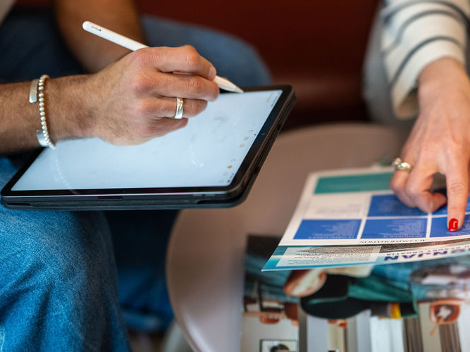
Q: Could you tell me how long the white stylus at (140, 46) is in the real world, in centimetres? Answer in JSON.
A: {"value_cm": 15.8}
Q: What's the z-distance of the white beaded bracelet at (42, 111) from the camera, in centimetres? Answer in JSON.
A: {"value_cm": 81.9}
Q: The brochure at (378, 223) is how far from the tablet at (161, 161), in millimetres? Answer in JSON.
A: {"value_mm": 215}
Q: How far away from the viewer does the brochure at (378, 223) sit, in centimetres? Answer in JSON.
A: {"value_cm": 82.9}
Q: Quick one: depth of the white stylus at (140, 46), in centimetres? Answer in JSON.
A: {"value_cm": 78.6}
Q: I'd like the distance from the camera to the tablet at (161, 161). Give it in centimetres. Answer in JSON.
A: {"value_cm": 80.9}
